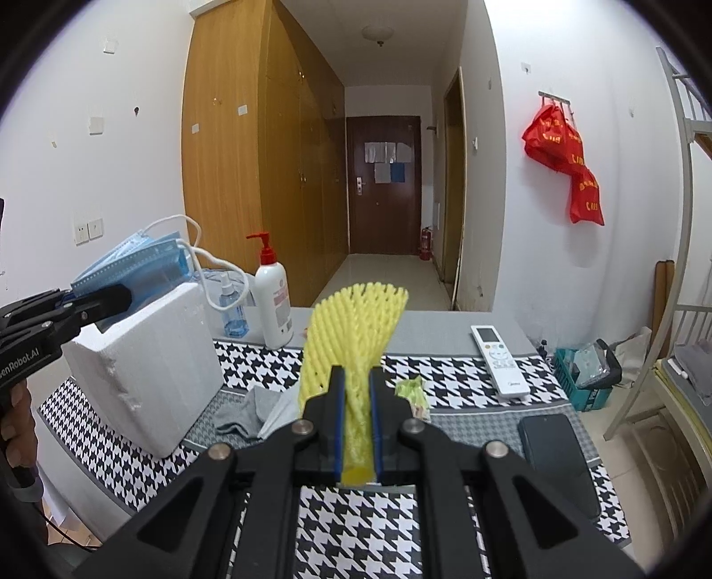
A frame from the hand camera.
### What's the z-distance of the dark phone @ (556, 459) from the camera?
20.4 cm

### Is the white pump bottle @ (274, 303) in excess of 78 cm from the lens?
no

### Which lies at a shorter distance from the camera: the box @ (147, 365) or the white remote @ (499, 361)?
the box

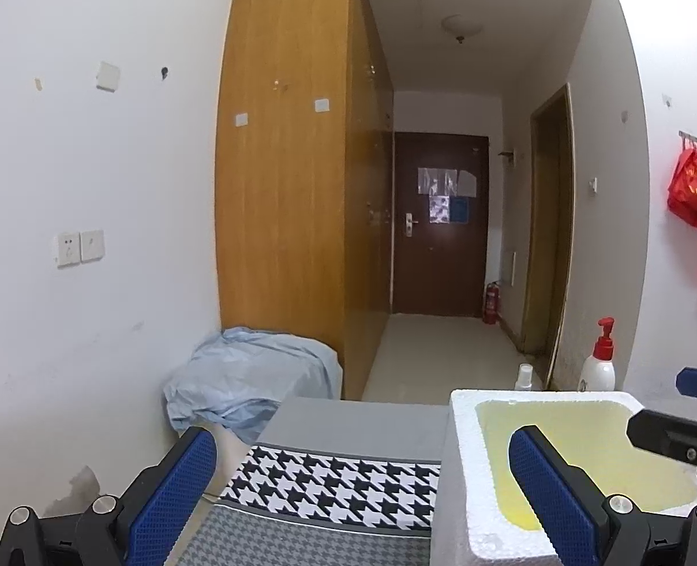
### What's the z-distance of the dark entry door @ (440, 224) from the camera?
378.2 cm

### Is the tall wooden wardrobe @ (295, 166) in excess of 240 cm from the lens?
no

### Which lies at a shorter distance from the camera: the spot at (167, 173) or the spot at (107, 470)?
the spot at (107, 470)

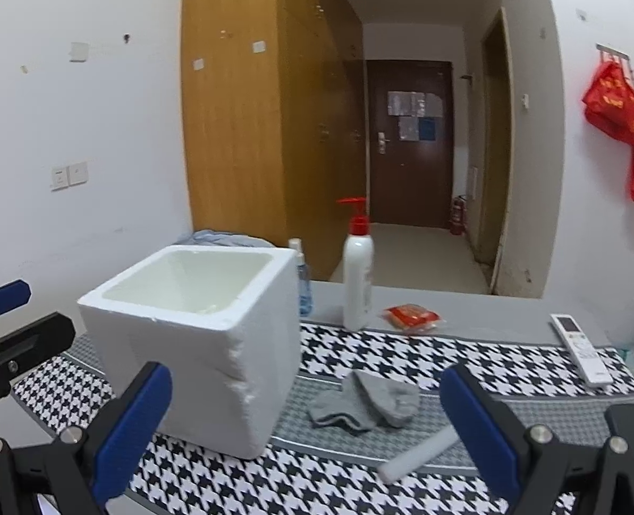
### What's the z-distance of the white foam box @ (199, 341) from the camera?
22.0 cm

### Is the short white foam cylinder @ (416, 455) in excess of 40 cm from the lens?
no

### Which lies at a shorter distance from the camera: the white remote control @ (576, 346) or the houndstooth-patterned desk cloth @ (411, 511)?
the houndstooth-patterned desk cloth

